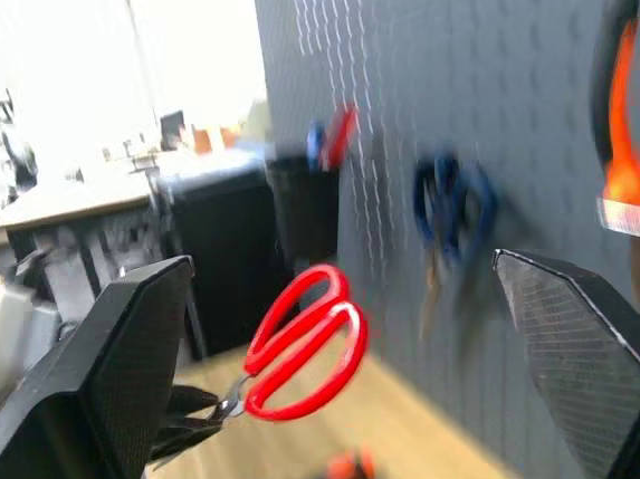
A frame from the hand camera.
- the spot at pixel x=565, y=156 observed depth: 266 mm
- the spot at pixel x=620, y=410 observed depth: 67 mm
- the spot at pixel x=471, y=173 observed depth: 335 mm
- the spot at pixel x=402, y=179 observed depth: 428 mm
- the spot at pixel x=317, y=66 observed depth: 550 mm
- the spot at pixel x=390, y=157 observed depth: 439 mm
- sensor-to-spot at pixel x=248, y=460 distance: 461 mm
